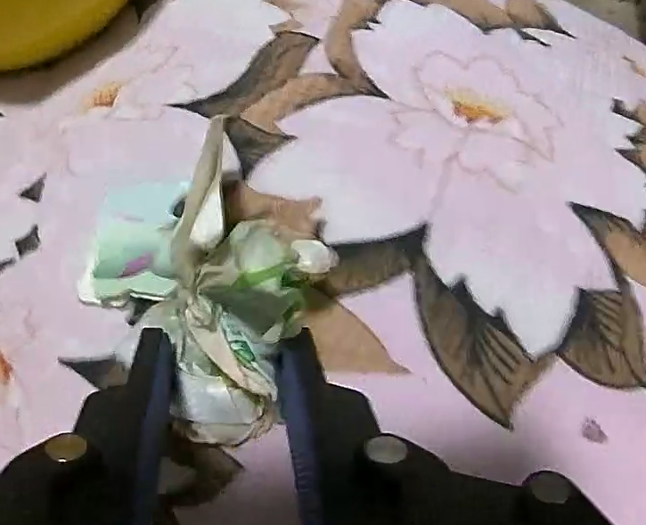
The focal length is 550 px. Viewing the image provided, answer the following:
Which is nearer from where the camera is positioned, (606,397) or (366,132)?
(606,397)

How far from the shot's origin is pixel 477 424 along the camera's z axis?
0.371 ft

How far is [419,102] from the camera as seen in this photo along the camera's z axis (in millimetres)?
144

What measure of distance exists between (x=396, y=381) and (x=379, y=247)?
0.108 feet

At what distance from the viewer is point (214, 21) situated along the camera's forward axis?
0.174 metres

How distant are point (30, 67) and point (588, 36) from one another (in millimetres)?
211

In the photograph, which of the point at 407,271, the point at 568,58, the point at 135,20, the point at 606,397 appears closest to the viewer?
the point at 606,397

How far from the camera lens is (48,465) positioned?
6.9cm

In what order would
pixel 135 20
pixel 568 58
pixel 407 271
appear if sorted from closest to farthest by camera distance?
pixel 407 271 → pixel 568 58 → pixel 135 20

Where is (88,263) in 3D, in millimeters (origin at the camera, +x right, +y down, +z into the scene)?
(-63, 1, 140)

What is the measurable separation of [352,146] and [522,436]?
8.4 centimetres

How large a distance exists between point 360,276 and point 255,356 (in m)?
0.034

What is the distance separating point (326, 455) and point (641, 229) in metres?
0.096

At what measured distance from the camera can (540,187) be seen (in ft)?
0.423

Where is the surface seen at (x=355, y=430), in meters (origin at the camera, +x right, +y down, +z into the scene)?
(0.006, 0.028, 0.087)

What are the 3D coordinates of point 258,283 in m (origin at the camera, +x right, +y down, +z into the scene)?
(-0.013, 0.004, 0.111)

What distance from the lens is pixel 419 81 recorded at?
146 millimetres

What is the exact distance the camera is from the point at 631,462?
10.2cm

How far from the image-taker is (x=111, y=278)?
13.4 cm

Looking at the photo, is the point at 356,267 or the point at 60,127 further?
the point at 60,127

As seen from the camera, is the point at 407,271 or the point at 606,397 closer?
the point at 606,397

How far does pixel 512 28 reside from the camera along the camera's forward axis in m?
0.160

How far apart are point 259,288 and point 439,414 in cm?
4.8
